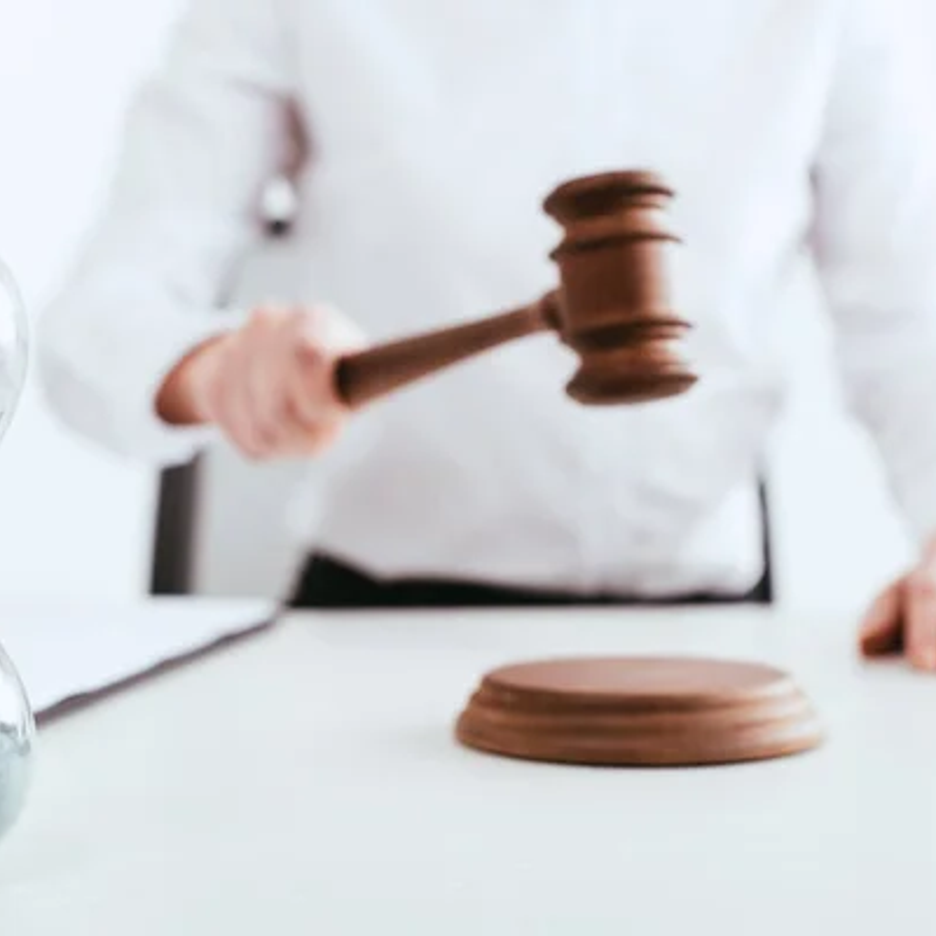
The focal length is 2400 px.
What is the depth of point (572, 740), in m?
0.835
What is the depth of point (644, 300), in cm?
83.2
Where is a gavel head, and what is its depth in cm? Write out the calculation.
Position in the image: (616, 288)
Edge pixels: (602, 174), (630, 401)
Size in pixels = √((630 − 602)² + (401 − 174)²) = 229 px
Actual size ≈ 8.0 cm
Distance = focal length × actual size / size in pixels = 2400 × 8.0 / 229 = 83.8 cm
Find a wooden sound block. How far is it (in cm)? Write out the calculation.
Position in the image: (639, 714)
Edge pixels: (462, 714), (817, 719)
Size in pixels = √((817 − 462)² + (719 − 714)²) = 355 px
Actual size ≈ 12.5 cm
Distance = focal length × actual size / size in pixels = 2400 × 12.5 / 355 = 84.5 cm
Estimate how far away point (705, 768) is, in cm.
82.8
